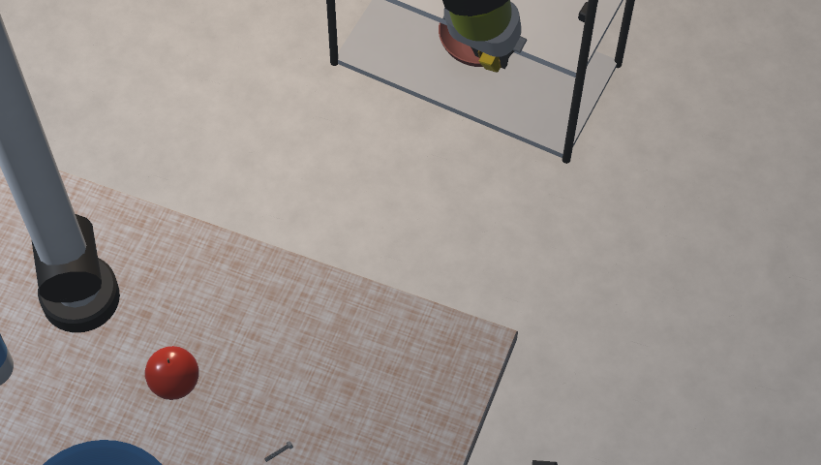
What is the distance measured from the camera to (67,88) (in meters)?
3.36

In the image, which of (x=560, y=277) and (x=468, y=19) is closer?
(x=468, y=19)

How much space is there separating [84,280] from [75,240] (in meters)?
0.07

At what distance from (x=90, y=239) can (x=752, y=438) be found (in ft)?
4.77

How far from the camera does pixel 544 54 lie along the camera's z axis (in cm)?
304.1

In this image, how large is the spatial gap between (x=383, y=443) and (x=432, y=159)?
1.31m

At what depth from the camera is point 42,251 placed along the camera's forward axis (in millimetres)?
1968

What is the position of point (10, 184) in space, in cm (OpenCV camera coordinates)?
(-46.0, -5.5, 184.1)

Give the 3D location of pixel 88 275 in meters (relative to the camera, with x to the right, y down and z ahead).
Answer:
(-0.403, 0.054, 2.006)

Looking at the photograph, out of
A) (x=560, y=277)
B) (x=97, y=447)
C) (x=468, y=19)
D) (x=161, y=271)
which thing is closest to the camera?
(x=468, y=19)

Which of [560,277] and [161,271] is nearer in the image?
[161,271]

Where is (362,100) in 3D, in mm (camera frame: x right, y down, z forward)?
(-100, -276, 3349)

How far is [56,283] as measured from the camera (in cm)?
200.4

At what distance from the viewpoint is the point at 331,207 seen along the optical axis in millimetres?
3220

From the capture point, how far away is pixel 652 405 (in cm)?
301.0

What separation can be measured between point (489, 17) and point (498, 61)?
0.20 meters

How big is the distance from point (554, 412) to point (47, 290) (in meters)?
1.25

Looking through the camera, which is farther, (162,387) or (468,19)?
(162,387)

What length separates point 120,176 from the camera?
10.673 ft

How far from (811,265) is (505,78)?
73.4 cm

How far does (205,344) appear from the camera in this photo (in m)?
2.11

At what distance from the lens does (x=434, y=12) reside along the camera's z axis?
3.09m

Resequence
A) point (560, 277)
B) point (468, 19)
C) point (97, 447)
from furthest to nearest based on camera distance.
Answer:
point (560, 277)
point (97, 447)
point (468, 19)
